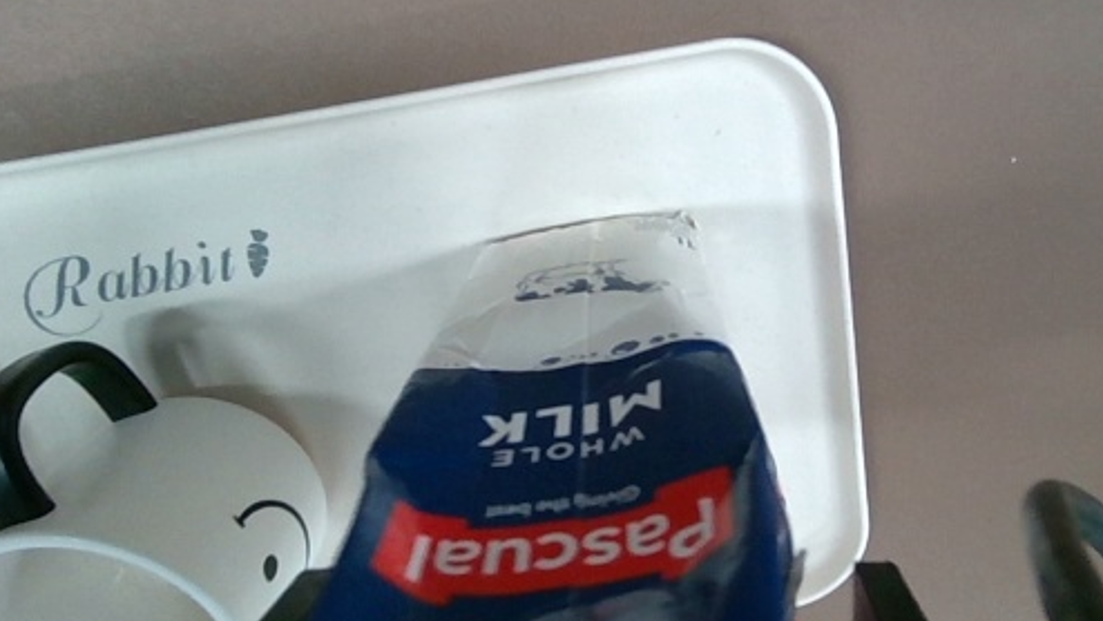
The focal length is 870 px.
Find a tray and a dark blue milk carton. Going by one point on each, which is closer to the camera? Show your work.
Tray: pixel (273, 262), depth ≈ 28.6 cm
Dark blue milk carton: pixel (554, 608), depth ≈ 11.4 cm
Comparison: 11.4 < 28.6
Answer: dark blue milk carton
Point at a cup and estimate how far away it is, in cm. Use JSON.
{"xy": [108, 590], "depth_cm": 29.8}
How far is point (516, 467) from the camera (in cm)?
14.3
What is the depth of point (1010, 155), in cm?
29.0
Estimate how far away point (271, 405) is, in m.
0.304
